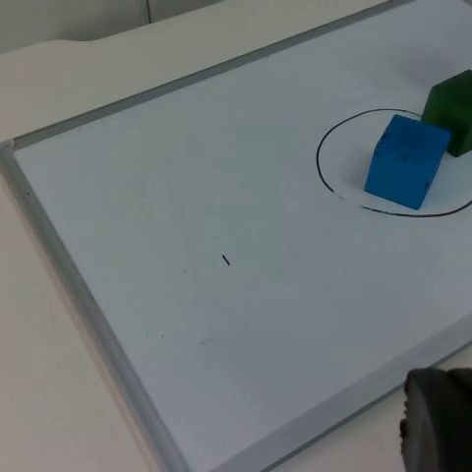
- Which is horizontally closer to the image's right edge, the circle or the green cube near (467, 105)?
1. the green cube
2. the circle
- 1
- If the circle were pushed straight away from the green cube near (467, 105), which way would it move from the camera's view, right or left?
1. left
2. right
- 1
